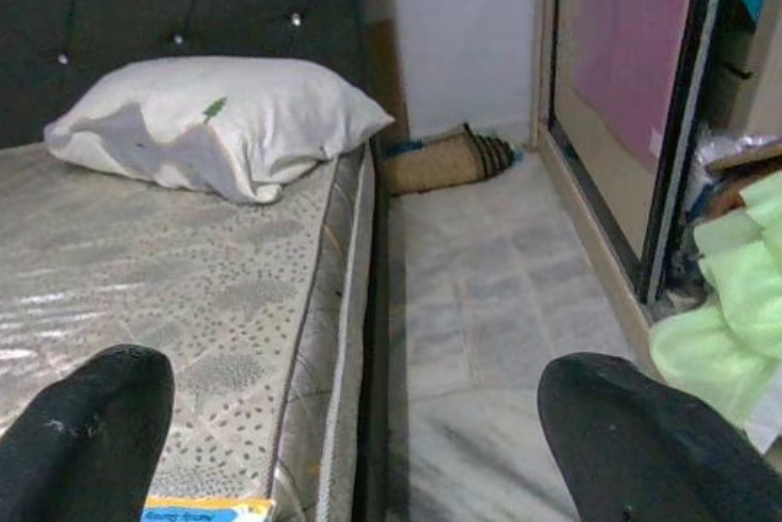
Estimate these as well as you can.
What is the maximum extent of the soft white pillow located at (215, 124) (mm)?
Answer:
About 676 millimeters, I think.
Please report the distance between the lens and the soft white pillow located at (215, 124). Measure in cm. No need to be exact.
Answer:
The depth is 93 centimeters.
